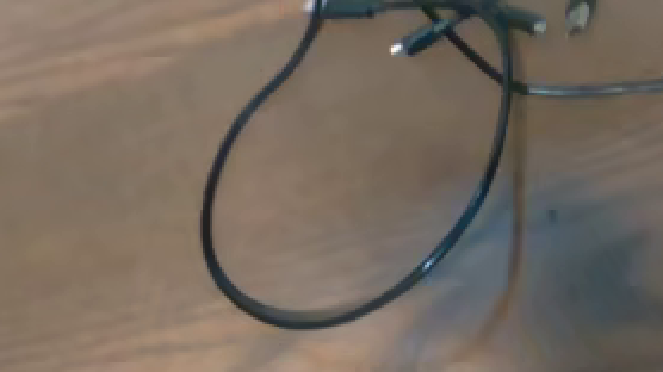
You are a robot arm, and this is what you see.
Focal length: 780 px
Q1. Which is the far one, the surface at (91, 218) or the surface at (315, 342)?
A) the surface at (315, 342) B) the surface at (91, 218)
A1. B

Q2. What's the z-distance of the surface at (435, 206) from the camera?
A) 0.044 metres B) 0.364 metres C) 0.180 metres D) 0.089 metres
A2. B

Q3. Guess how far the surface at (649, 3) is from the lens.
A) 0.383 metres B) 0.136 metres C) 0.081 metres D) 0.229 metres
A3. A

